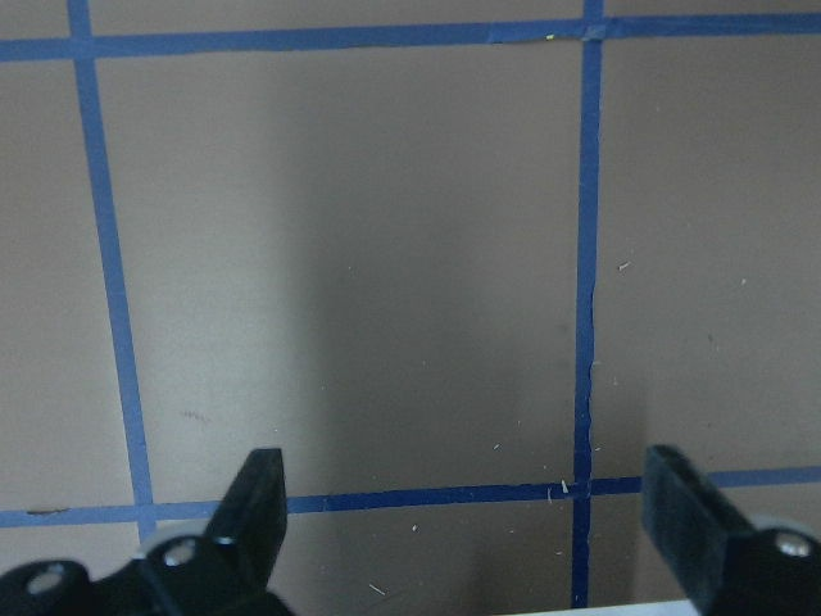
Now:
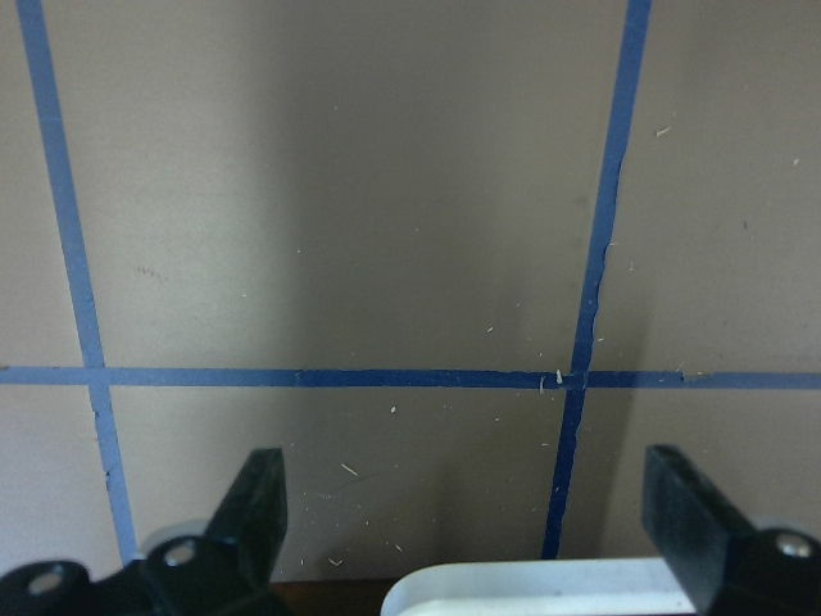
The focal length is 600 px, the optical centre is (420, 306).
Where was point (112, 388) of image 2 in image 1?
[158, 523]
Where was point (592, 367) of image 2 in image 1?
[593, 476]
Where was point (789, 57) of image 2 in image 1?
[721, 198]
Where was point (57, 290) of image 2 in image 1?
[114, 437]
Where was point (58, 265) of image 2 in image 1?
[116, 414]
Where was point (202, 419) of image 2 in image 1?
hidden
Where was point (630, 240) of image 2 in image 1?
[611, 358]
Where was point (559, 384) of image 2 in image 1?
[566, 493]
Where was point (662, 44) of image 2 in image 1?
[613, 198]
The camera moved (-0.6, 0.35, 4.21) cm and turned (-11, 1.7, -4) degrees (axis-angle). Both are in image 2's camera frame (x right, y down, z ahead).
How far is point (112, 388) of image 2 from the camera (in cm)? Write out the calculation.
Same point in image 1: (158, 523)
Lens distortion: small
Without the rotation = (158, 523) rotated by (11, -1.7, 4) degrees = (139, 383)
Disparity in x = 139 - 112 = 27 px
Pixels from centre = 139 - 420 = -281 px
Depth = (focal length × move right - pixels from centre × move ahead) / disparity = (600 × (-0.6) - (-281) × 4.21) / 27 = (-360 - (-1183.01)) / 27 = 823.01 / 27 = 30.5 cm
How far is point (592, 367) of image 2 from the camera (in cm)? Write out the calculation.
Same point in image 1: (593, 476)
Lens distortion: small
Without the rotation = (593, 476) rotated by (11, -1.7, 4) degrees = (560, 366)
Disparity in x = 560 - 592 = -32 px
Pixels from centre = 560 - 420 = 140 px
Depth = (focal length × move right - pixels from centre × move ahead) / disparity = (600 × (-0.6) - 140 × 4.21) / (-32) = (-360 - 589.4) / (-32) = -949.4 / (-32) = 29.7 cm
